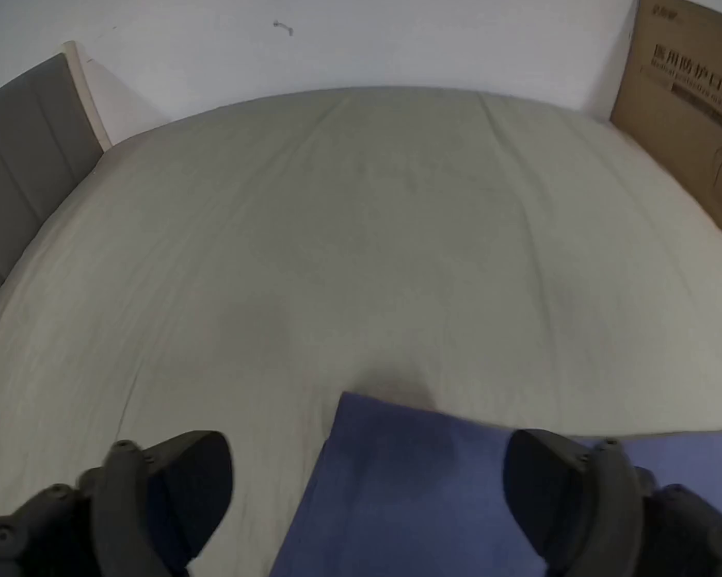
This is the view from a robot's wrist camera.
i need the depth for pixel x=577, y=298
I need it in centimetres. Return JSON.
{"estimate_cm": 18.9}

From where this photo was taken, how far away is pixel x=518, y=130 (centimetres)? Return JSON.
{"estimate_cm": 40.3}

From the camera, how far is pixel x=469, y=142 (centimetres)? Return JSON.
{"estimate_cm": 35.7}

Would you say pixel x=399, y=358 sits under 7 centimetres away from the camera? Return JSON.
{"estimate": false}

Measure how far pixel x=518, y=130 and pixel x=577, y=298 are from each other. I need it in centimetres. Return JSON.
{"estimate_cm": 36.4}

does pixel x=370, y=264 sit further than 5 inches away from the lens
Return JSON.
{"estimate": true}

